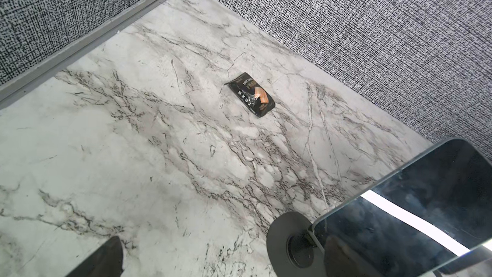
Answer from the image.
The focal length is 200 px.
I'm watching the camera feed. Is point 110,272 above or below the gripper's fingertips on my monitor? Below.
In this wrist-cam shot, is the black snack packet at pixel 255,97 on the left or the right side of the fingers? right
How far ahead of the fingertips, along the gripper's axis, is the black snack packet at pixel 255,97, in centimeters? 24.3
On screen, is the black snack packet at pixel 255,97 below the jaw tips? No.
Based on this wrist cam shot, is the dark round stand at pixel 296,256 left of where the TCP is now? No.
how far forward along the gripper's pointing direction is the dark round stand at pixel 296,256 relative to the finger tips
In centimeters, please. 8.5
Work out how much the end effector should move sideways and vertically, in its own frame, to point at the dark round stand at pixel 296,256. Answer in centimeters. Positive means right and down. 8.7, 13.9
